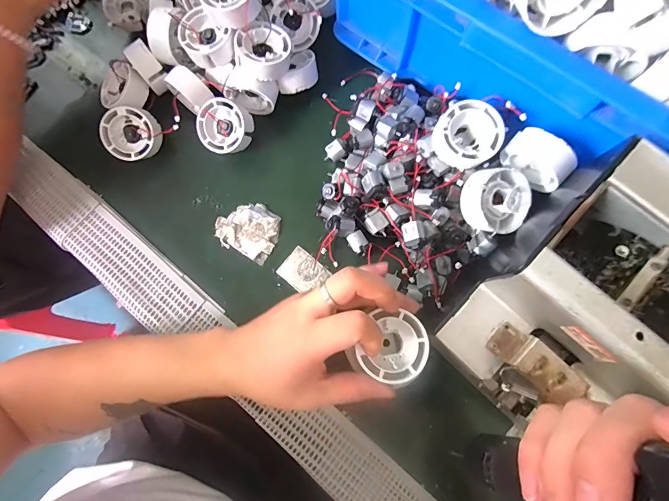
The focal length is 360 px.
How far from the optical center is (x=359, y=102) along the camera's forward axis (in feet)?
1.19

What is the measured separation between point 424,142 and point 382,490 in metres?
0.32

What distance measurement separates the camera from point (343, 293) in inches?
10.07

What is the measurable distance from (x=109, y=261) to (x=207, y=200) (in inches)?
4.72

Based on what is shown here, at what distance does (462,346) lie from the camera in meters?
0.28

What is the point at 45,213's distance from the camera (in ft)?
1.25

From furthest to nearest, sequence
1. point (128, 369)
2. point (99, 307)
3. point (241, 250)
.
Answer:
point (99, 307), point (241, 250), point (128, 369)

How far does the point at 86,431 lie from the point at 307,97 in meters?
0.39

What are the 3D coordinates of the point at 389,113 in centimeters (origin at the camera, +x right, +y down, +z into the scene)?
(5.5, -14.0, 36.2)

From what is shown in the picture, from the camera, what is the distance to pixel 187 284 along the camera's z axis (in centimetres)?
37.4

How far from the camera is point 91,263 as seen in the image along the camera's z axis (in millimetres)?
383

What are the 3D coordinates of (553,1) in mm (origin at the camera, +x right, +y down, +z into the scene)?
(152, -174, 247)

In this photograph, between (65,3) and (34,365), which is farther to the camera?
(65,3)

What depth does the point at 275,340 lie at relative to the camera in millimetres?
258

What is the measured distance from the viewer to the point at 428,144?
0.33m

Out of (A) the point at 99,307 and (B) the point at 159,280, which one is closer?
(B) the point at 159,280

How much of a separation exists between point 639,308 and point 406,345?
0.19m

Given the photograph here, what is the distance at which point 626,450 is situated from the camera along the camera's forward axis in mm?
139

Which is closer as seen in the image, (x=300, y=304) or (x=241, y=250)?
(x=300, y=304)

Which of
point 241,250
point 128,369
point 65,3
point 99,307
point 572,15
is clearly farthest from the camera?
point 99,307

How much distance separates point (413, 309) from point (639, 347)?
137 millimetres

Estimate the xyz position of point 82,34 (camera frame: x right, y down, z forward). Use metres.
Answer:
(-0.319, -0.274, 0.437)

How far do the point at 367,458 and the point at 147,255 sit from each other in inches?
11.56
